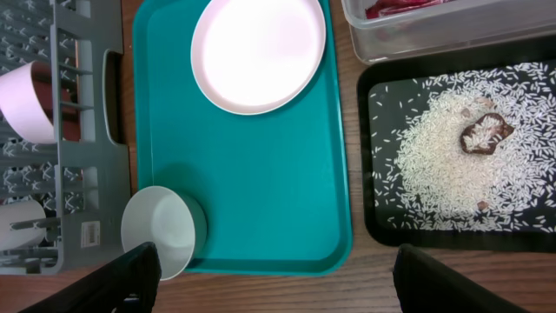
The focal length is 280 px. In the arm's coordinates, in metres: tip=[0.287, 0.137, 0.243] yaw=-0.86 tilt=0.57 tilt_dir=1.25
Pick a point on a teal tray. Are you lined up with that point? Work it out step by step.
Teal tray: at (257, 165)
Where the gripper would land: (342, 196)
Offset right in the image ≈ -0.109 m
Offset up in the image ≈ 0.036 m
Image right, in the arm's axes = (cos(yaw), sin(yaw)) = (cos(-0.86), sin(-0.86)) = (0.652, -0.758)
Image up, in the arm's axes = (-sin(yaw), cos(yaw)) = (0.758, 0.652)
Move = offset right * image right + offset up * image up = -0.109 * (0.652, -0.758) + 0.036 * (0.758, 0.652) = (-0.044, 0.106) m
New position = tip + move = (0.287, 0.137) + (-0.044, 0.106) = (0.243, 0.243) m
Length of the move = sqrt((-0.044)^2 + 0.106^2) = 0.115 m
Lined up (within 0.02 m)? 0.115 >= 0.02, so no
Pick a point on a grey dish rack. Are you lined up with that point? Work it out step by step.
Grey dish rack: at (70, 174)
Where the gripper would land: (342, 196)
Offset right in the image ≈ -0.336 m
Offset up in the image ≈ 0.023 m
Image right, in the arm's axes = (cos(yaw), sin(yaw)) = (cos(-0.86), sin(-0.86)) = (0.652, -0.758)
Image up, in the arm's axes = (-sin(yaw), cos(yaw)) = (0.758, 0.652)
Move = offset right * image right + offset up * image up = -0.336 * (0.652, -0.758) + 0.023 * (0.758, 0.652) = (-0.202, 0.270) m
New position = tip + move = (0.287, 0.137) + (-0.202, 0.270) = (0.085, 0.407) m
Length of the move = sqrt((-0.202)^2 + 0.270^2) = 0.337 m
Lined up (within 0.02 m)? 0.337 >= 0.02, so no
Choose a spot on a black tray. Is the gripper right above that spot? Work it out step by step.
Black tray: at (535, 49)
Where the gripper would land: (342, 196)
Offset right in the image ≈ 0.185 m
Offset up in the image ≈ 0.147 m
Image right, in the arm's axes = (cos(yaw), sin(yaw)) = (cos(-0.86), sin(-0.86)) = (0.652, -0.758)
Image up, in the arm's axes = (-sin(yaw), cos(yaw)) = (0.758, 0.652)
Move = offset right * image right + offset up * image up = 0.185 * (0.652, -0.758) + 0.147 * (0.758, 0.652) = (0.232, -0.044) m
New position = tip + move = (0.287, 0.137) + (0.232, -0.044) = (0.519, 0.093) m
Length of the move = sqrt(0.232^2 + (-0.044)^2) = 0.236 m
Lined up (within 0.02 m)? 0.236 >= 0.02, so no
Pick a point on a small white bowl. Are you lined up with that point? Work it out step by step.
Small white bowl: at (162, 220)
Where the gripper would land: (342, 196)
Offset right in the image ≈ -0.257 m
Offset up in the image ≈ -0.044 m
Image right, in the arm's axes = (cos(yaw), sin(yaw)) = (cos(-0.86), sin(-0.86)) = (0.652, -0.758)
Image up, in the arm's axes = (-sin(yaw), cos(yaw)) = (0.758, 0.652)
Move = offset right * image right + offset up * image up = -0.257 * (0.652, -0.758) + (-0.044) * (0.758, 0.652) = (-0.201, 0.166) m
New position = tip + move = (0.287, 0.137) + (-0.201, 0.166) = (0.086, 0.303) m
Length of the move = sqrt((-0.201)^2 + 0.166^2) = 0.261 m
Lined up (within 0.02 m)? 0.261 >= 0.02, so no
